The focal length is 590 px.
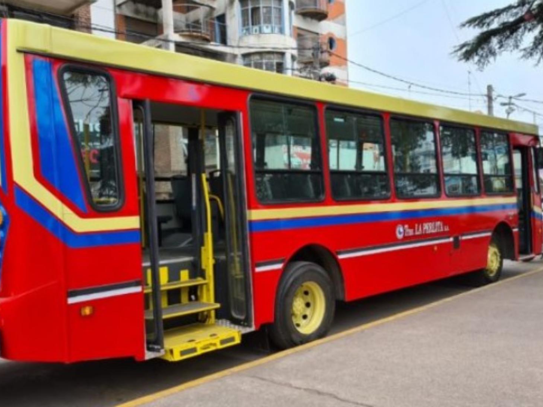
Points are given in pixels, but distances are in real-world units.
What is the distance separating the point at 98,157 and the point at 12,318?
1355 millimetres

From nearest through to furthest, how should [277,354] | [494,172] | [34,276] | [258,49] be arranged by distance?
[34,276] → [277,354] → [494,172] → [258,49]

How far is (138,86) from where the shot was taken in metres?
4.87

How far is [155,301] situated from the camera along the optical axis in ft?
16.2

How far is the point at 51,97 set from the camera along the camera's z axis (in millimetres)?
4296

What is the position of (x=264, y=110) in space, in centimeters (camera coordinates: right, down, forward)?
(-7, -96, 608)

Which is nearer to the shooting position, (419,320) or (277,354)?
(277,354)

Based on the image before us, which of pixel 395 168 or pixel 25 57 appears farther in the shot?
pixel 395 168

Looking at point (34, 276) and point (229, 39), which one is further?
point (229, 39)

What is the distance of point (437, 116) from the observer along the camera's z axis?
346 inches

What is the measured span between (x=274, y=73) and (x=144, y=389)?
3479mm

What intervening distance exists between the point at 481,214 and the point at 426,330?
3.70 metres

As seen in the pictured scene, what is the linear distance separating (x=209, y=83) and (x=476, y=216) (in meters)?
5.77

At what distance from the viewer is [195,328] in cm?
565

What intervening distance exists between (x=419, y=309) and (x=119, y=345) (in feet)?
14.9

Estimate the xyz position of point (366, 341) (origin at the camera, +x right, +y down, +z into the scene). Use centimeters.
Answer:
(99, 144, 621)

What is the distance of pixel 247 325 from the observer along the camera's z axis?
227 inches

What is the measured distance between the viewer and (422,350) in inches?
230

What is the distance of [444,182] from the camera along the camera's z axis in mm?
8857

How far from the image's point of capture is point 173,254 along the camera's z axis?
19.9 feet

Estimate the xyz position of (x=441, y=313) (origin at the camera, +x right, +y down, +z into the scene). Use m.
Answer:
(2.17, 1.40, 7.62)

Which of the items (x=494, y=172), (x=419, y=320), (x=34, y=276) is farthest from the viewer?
(x=494, y=172)

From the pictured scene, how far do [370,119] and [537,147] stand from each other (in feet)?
19.3
